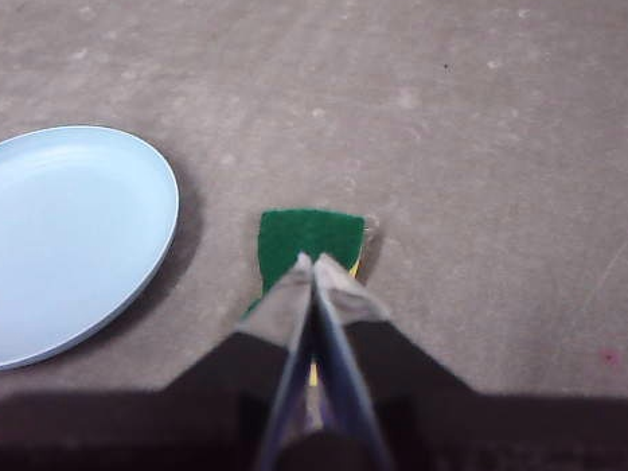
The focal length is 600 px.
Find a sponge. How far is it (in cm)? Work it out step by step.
Pixel: (304, 242)
Endpoints: (257, 250), (362, 250)
Size in pixels = 362 - 257 = 105 px
Real size ≈ 6.4 cm
Depth = focal length · real size / size in pixels = 600 · 6.4 / 105 = 36.6 cm
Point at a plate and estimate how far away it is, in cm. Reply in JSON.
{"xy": [23, 242], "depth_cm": 42.1}
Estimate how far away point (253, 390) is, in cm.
7.9
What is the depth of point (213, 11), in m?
0.621
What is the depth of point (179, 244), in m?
0.418
